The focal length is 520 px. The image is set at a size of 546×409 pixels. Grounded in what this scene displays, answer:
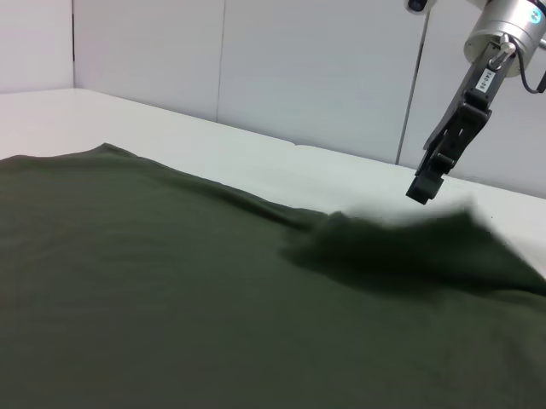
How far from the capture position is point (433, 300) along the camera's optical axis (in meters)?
0.46

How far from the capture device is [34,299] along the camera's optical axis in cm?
39.4

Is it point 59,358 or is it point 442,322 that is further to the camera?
point 442,322

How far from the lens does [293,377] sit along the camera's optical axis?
342 mm

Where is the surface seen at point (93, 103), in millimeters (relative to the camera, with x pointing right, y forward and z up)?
(-360, 1086, 217)

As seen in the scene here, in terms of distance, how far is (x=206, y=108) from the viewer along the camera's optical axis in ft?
3.52

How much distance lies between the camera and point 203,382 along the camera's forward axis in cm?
32.8

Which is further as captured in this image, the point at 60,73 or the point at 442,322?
the point at 60,73

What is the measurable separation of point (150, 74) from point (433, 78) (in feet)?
1.94

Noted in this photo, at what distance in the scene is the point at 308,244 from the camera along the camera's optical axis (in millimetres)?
539

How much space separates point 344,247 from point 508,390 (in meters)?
0.21

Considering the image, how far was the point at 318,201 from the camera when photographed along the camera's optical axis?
67.7cm

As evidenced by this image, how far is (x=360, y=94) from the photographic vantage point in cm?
90.7

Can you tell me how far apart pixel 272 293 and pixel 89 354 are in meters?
0.16

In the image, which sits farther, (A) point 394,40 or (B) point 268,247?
(A) point 394,40

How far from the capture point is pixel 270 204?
0.62 metres

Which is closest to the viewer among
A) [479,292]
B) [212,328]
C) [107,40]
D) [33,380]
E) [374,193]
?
[33,380]

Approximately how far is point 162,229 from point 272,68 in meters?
0.54

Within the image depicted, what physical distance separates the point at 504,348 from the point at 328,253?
0.18m

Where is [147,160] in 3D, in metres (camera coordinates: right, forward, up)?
(-0.169, 0.734, 0.067)

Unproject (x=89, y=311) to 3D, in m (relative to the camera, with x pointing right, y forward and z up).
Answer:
(-0.131, 0.387, -0.077)

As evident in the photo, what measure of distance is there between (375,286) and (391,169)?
43.0 cm

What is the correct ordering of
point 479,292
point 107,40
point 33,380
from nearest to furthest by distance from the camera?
point 33,380, point 479,292, point 107,40
